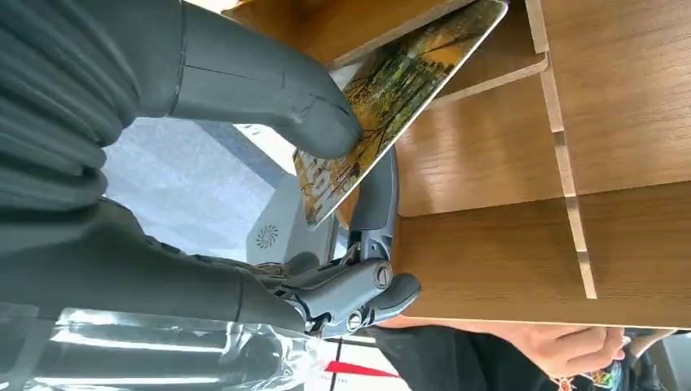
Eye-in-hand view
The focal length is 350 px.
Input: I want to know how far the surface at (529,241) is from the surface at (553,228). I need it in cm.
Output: 1.5 centimeters
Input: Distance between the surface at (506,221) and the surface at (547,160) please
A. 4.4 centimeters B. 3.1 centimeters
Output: A
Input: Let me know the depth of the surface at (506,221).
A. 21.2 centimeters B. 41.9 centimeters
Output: A
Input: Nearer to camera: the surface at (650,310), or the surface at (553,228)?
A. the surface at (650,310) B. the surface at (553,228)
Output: A
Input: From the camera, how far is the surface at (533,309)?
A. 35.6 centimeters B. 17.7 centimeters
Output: B
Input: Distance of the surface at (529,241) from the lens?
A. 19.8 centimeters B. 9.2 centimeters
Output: A
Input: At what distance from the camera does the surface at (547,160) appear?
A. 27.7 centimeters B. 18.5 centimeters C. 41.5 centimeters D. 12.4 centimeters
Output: B
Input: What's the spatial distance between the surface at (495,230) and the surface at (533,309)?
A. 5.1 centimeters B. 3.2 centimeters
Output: A
